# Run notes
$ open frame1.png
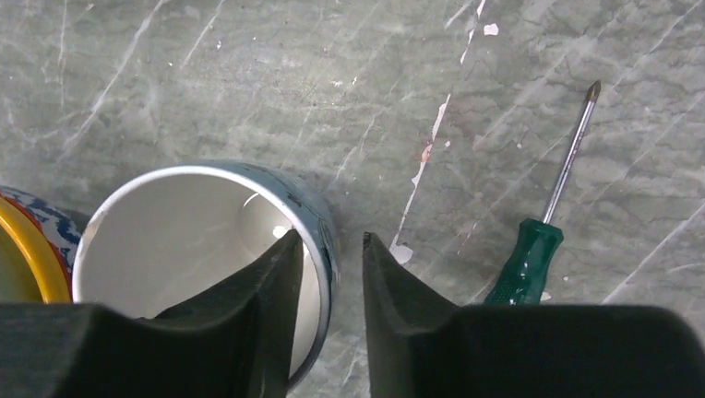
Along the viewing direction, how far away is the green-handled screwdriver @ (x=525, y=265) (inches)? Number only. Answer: 7.8
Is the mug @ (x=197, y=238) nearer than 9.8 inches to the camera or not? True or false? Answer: true
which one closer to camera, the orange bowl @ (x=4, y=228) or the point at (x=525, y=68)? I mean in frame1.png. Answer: orange bowl @ (x=4, y=228)
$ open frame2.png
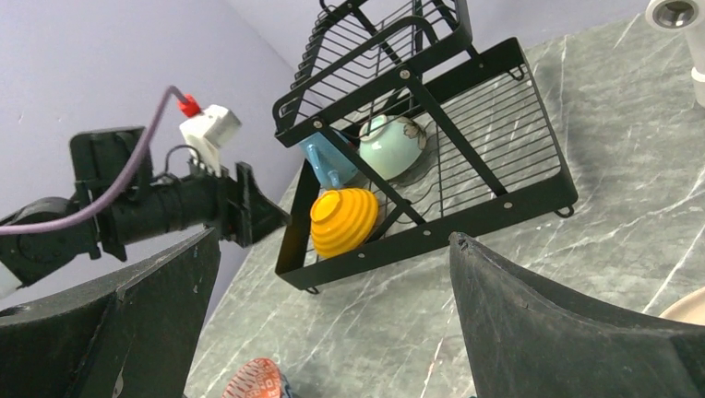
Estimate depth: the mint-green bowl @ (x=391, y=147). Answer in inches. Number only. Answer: 23.6
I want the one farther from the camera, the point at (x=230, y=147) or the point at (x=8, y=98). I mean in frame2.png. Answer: point at (x=230, y=147)
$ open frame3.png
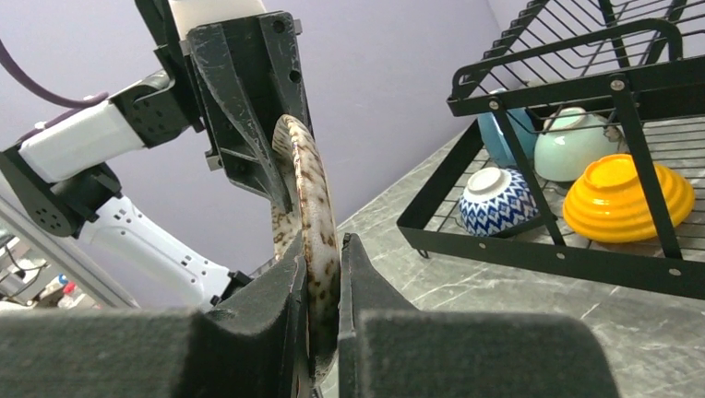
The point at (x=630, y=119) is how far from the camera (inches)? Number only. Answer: 11.1
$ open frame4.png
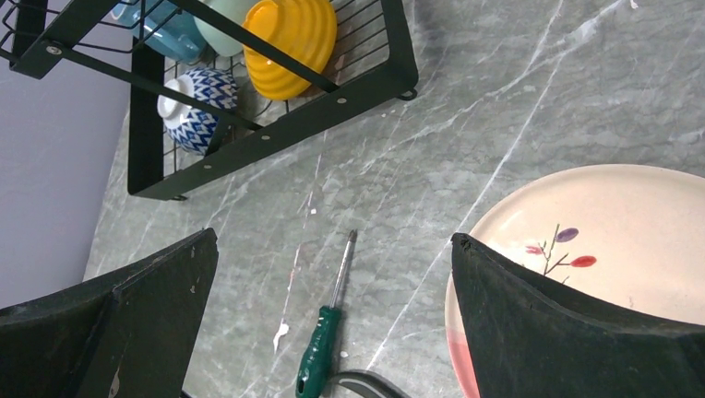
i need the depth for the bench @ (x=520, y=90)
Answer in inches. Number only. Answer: 12.4
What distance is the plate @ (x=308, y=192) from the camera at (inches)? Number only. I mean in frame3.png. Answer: 5.0
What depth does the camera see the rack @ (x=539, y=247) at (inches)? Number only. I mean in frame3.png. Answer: 17.1
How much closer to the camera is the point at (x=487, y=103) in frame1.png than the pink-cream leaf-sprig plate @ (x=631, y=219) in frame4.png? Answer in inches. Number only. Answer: 1.9
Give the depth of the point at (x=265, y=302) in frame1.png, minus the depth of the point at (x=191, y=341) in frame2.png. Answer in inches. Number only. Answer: -1.6
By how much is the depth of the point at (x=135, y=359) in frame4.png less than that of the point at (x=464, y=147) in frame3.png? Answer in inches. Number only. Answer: 24.2
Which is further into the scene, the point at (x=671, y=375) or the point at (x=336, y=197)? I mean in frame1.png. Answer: point at (x=336, y=197)
